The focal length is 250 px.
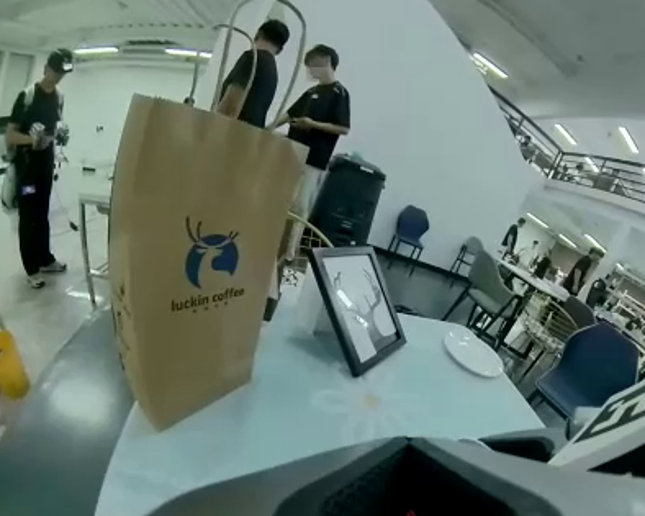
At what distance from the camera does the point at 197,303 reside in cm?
19.4

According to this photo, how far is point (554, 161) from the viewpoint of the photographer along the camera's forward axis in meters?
3.594

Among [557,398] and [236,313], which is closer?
[236,313]

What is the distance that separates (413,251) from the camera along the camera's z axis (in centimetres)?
317.0

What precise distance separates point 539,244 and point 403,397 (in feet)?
16.661

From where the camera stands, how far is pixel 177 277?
6.88 inches

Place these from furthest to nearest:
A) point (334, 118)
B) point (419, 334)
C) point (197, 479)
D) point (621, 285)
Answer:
point (621, 285) > point (334, 118) > point (419, 334) > point (197, 479)

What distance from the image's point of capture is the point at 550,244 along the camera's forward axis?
132.86 inches

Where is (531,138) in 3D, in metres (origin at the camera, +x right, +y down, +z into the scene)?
(3.733, -2.610, 3.606)

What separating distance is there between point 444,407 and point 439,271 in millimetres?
3329

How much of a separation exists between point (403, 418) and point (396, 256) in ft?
10.007

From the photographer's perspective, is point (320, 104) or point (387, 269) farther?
point (387, 269)

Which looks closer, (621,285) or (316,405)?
(316,405)

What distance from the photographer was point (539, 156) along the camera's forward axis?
12.122 ft

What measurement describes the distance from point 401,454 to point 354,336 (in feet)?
0.921

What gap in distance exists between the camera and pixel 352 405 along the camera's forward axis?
0.280m

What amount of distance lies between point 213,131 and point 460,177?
345.7cm

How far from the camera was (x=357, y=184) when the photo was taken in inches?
92.98

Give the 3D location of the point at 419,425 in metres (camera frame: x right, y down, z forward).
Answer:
(0.117, 0.219, 0.258)

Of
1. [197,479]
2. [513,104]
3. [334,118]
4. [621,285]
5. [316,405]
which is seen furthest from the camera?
[513,104]

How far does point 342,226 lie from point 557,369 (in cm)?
212.3

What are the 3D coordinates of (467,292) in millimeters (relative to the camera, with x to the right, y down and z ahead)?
(1145, 244, 1733)

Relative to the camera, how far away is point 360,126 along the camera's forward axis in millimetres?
2757
